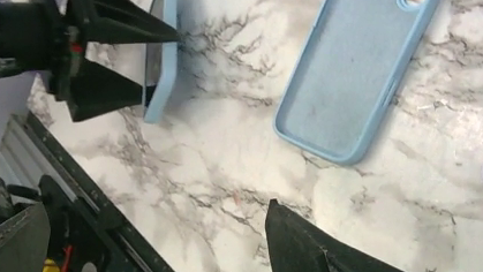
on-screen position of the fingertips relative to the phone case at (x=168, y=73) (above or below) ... below
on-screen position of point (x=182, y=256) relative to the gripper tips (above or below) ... below
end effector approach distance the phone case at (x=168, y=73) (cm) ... 22.8
